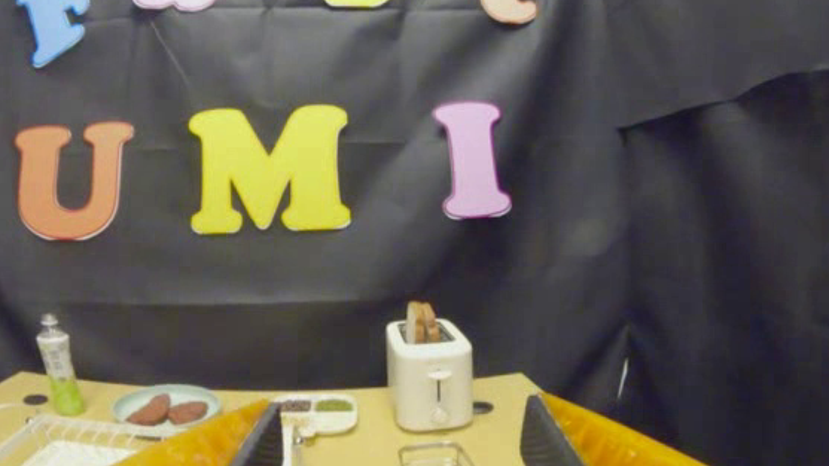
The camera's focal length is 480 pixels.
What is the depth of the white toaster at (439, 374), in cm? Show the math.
Real size ≈ 13.1 cm
Edges: (387, 377), (470, 373)
Size in the image = √((470 − 387)² + (377 − 373)²) = 83 px
Depth = focal length × real size / size in the image = 480 × 13.1 / 83 = 75.8 cm
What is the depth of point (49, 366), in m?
0.634
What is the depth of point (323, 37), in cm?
105.5
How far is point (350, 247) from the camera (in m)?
1.044
